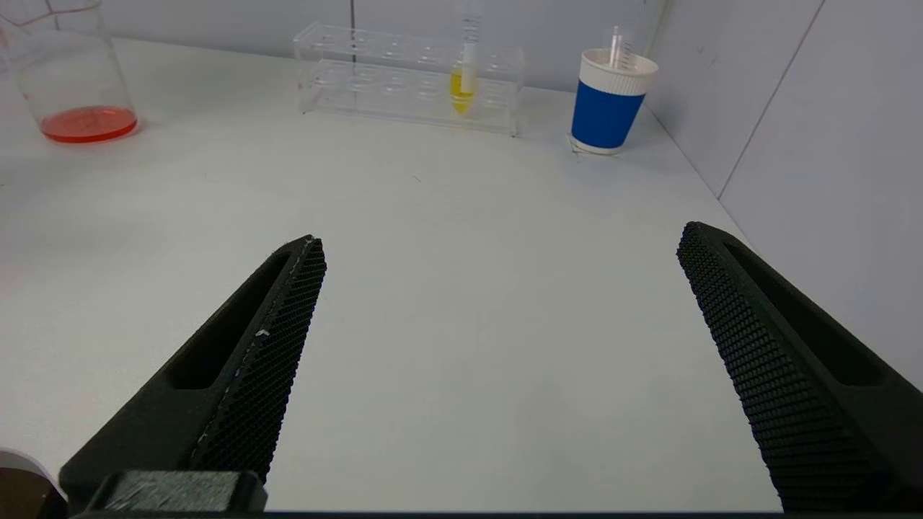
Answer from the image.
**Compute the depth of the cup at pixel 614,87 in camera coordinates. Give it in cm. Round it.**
46 cm

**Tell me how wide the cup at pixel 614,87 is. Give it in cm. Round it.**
6 cm

